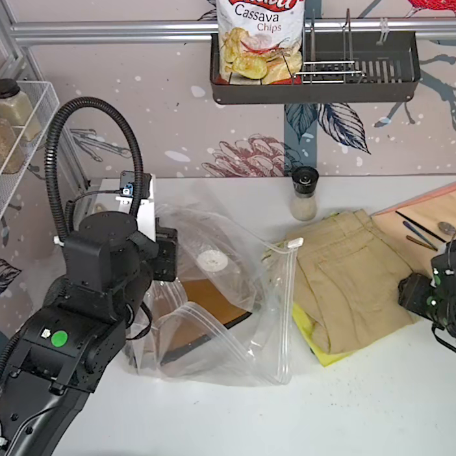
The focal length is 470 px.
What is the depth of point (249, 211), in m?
1.161
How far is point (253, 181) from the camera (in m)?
1.271
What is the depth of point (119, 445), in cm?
84.0
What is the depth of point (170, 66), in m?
1.060
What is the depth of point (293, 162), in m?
1.254
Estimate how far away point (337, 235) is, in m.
0.999
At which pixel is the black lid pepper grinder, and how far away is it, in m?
(304, 177), 1.078 m
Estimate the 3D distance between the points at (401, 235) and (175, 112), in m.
0.618
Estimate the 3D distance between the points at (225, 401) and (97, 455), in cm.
23.5
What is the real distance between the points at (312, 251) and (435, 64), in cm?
51.4
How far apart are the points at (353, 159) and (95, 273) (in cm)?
90.7
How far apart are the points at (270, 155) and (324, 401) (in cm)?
64.0
